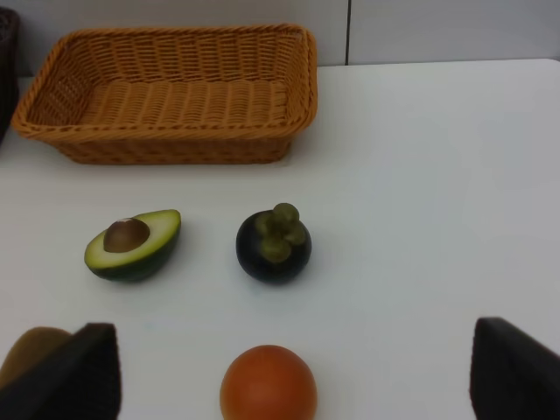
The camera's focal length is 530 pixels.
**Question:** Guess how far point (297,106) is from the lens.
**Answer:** I'd say 55.5cm.

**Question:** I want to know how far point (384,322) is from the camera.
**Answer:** Estimated at 42.2cm.

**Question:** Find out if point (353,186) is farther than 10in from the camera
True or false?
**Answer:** True.

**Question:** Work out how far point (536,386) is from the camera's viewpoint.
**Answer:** I'd say 9.2cm.

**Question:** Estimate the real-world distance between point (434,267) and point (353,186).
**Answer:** Estimated: 12.0cm.

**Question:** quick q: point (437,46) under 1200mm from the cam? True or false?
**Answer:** True.

